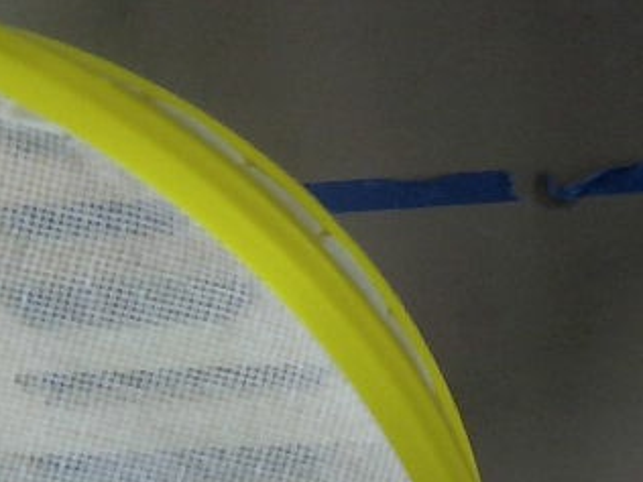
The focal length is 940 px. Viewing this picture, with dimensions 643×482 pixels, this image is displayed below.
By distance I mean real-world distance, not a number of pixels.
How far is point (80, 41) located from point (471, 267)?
0.436ft

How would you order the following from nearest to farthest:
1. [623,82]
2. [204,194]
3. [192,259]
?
[204,194], [192,259], [623,82]

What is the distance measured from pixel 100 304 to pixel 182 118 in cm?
3.6

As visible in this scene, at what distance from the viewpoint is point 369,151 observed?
0.946 ft

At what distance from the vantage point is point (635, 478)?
1.002ft

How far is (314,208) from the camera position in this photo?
143 mm

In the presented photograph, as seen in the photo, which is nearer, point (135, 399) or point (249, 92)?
point (135, 399)

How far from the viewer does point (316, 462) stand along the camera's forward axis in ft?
0.504

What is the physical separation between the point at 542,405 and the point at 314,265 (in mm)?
204

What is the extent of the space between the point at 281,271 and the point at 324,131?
0.573ft

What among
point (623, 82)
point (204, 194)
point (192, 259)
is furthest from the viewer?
point (623, 82)

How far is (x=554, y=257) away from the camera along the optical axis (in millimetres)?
290

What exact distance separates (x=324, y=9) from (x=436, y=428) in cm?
18.3

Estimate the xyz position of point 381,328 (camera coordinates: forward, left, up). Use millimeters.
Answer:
(121, -8, -11)

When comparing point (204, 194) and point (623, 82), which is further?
point (623, 82)

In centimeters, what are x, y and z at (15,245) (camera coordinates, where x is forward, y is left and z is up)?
(15.5, 4.8, -0.1)

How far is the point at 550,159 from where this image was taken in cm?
28.4

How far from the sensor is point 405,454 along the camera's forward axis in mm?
120

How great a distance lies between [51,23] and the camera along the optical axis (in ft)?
0.946

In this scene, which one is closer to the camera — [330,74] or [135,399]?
[135,399]

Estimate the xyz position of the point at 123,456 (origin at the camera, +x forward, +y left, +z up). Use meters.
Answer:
(0.160, 0.033, -0.036)

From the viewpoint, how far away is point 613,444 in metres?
0.303

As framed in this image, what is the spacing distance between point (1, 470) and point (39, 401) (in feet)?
0.047
